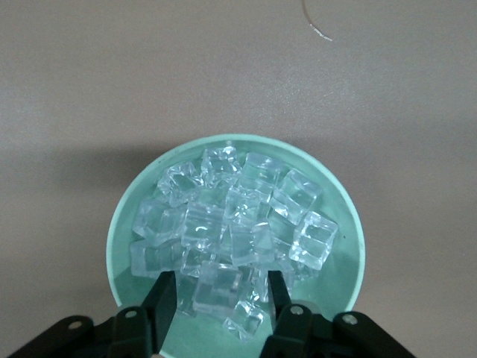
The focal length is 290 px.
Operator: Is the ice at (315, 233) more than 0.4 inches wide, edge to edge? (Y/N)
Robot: Y
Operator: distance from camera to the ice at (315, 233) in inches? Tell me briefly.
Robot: Depth: 6.6 inches.
